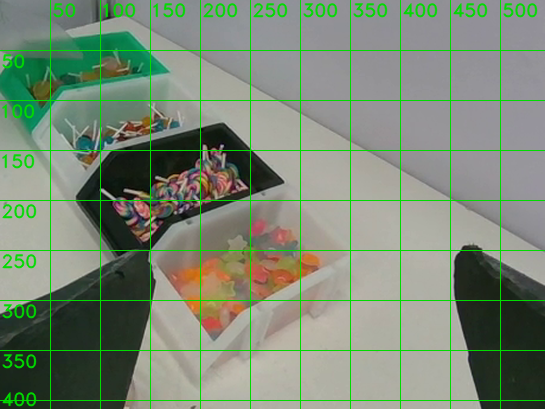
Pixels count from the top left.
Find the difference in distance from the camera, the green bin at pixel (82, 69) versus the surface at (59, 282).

Around 22.1 cm, I think.

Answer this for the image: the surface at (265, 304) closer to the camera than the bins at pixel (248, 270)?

yes

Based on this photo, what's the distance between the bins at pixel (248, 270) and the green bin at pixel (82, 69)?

They're about 40.2 cm apart.

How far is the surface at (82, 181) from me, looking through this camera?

Around 55.1 cm.

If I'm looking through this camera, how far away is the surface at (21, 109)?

Its depth is about 63.7 cm.

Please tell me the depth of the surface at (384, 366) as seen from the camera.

About 49.5 cm.

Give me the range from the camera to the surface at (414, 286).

Approximately 58.2 cm.

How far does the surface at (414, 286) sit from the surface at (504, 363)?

About 49.0 cm.

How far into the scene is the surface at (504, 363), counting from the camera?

The depth is 10.9 cm.

